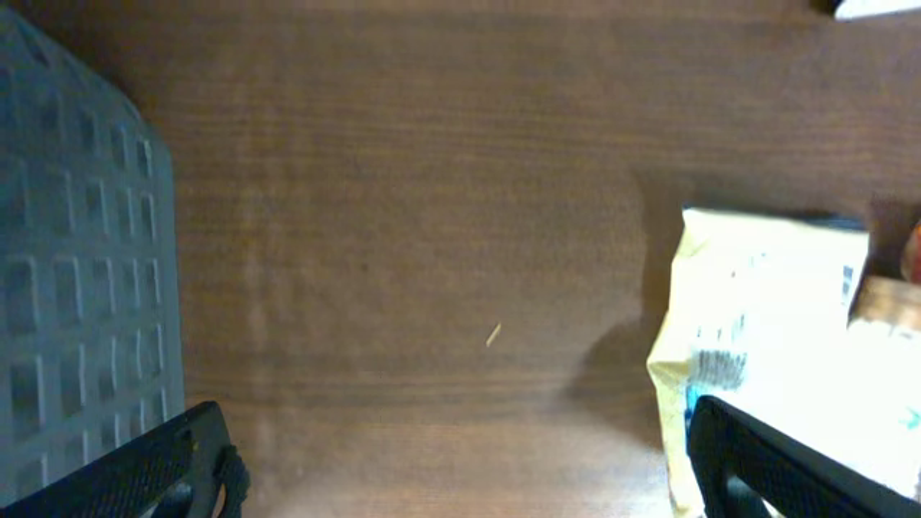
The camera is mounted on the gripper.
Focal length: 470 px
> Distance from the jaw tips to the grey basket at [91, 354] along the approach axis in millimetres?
104 mm or so.
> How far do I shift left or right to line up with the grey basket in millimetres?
Probably 174 mm to the left.
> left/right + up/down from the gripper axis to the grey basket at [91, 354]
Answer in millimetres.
You'd move 174 mm to the left and 63 mm down.
